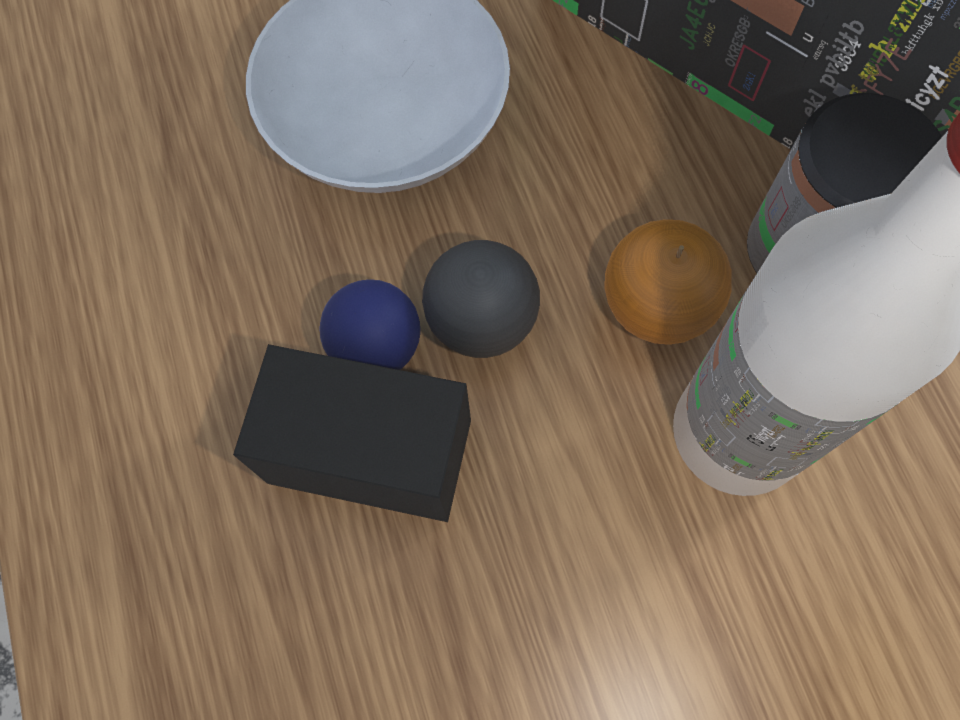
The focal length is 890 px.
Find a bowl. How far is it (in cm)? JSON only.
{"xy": [377, 88], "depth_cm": 58.8}
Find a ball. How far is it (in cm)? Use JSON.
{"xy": [481, 298], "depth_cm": 46.9}
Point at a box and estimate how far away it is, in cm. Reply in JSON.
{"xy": [356, 432], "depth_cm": 43.9}
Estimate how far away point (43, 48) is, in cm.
61.1
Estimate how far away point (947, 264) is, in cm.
27.0
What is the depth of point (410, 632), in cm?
47.3
